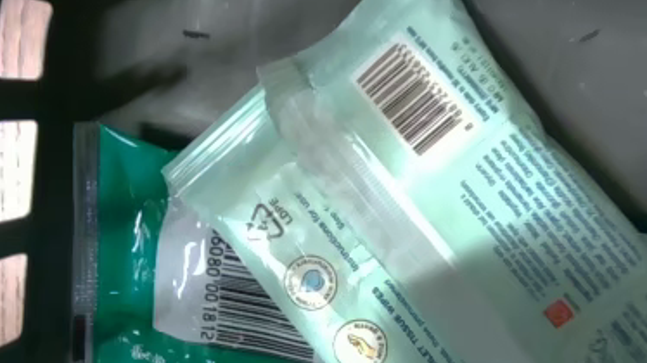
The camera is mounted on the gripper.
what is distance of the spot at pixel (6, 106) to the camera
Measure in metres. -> 0.141 metres
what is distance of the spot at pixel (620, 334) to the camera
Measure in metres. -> 0.115 metres
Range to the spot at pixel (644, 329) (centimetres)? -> 11.4 centimetres
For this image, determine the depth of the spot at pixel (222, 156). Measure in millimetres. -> 144 millimetres
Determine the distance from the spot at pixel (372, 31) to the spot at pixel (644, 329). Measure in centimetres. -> 9.2 centimetres
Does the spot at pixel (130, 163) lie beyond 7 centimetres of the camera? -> Yes
